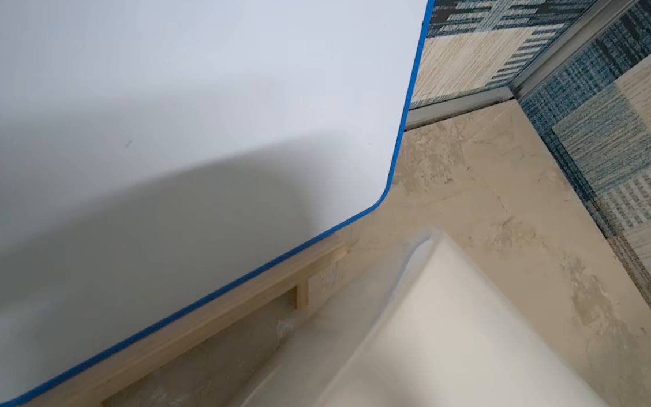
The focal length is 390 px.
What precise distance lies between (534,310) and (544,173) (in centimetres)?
21.8

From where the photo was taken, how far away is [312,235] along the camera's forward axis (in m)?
0.28

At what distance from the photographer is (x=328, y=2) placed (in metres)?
0.17

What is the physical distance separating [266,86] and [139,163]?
0.203ft

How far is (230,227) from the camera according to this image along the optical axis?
0.22 meters

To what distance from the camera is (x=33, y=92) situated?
12.8 centimetres

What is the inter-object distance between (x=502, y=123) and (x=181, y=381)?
1.810ft

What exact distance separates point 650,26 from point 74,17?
0.68 metres

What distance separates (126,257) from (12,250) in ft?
0.15

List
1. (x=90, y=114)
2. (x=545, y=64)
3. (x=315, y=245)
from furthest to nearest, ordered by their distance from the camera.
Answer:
(x=545, y=64), (x=315, y=245), (x=90, y=114)

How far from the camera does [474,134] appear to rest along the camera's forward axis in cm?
56.6

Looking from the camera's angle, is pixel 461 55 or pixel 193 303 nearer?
pixel 193 303

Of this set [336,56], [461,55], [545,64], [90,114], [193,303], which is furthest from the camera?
[545,64]

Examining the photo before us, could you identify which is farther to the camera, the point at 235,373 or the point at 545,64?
the point at 545,64

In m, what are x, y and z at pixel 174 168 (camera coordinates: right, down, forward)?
(-0.067, -0.014, 0.174)

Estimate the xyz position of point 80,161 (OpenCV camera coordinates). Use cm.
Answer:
(-9.2, -1.4, 14.8)

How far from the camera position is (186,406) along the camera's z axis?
28.5 centimetres

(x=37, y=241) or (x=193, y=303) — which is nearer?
(x=37, y=241)

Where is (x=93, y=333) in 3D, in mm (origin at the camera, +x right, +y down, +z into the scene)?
(-123, 65, 203)

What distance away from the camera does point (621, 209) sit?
1.998ft

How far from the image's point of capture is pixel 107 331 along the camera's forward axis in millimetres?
208

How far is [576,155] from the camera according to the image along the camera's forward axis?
2.114 feet

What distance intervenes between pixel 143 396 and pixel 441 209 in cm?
36.4
